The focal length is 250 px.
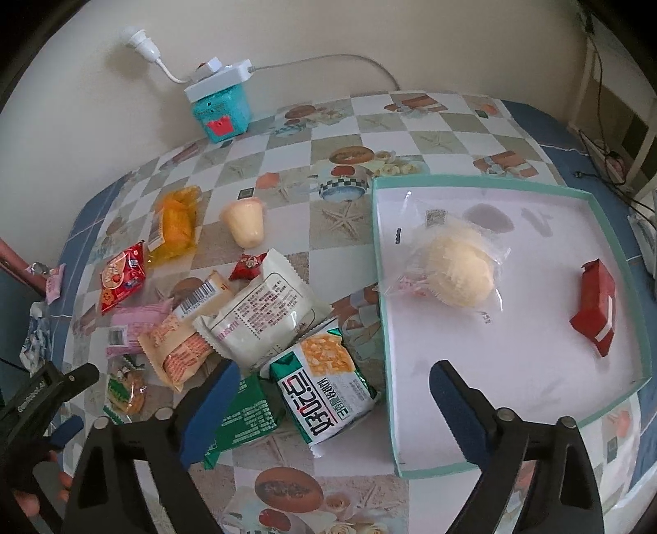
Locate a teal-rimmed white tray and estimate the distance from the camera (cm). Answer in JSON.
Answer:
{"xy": [380, 255], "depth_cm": 17.3}

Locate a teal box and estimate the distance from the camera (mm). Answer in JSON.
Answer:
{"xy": [220, 107], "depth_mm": 288}

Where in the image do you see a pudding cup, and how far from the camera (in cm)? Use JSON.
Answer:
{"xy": [244, 224], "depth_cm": 21.4}

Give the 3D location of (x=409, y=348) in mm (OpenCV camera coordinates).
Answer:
(54, 42, 170)

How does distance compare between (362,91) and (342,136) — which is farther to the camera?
(362,91)

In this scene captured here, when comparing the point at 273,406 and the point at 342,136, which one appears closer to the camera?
the point at 273,406

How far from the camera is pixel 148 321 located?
184 millimetres

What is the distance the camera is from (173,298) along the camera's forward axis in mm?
226

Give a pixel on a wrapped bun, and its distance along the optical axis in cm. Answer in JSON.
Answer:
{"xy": [456, 267], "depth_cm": 14.2}

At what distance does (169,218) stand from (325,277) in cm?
18.5

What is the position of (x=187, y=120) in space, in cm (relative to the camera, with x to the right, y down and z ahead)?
(-28.5, -33.2, 35.3)

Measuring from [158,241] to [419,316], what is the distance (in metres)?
0.261

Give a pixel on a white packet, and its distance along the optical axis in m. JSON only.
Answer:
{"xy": [263, 312], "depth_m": 0.168}

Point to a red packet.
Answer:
(596, 304)

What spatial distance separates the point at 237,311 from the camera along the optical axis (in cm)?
16.4

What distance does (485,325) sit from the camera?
6.57 inches

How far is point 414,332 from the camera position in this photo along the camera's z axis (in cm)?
17.5

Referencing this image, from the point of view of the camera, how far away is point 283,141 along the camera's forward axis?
31.0 cm

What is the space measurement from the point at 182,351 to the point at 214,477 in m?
0.111

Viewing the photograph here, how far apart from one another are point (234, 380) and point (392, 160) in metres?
0.269

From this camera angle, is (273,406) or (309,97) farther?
(309,97)

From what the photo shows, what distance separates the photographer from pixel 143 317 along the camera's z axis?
185 mm

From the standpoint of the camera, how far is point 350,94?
0.348m
